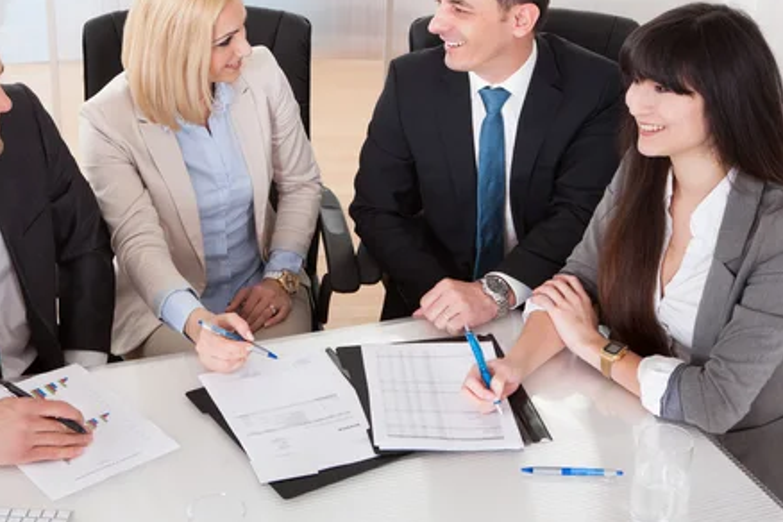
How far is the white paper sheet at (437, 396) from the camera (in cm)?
167.9
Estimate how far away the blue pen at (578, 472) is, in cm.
151.6
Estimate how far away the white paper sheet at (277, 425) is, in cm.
164.7
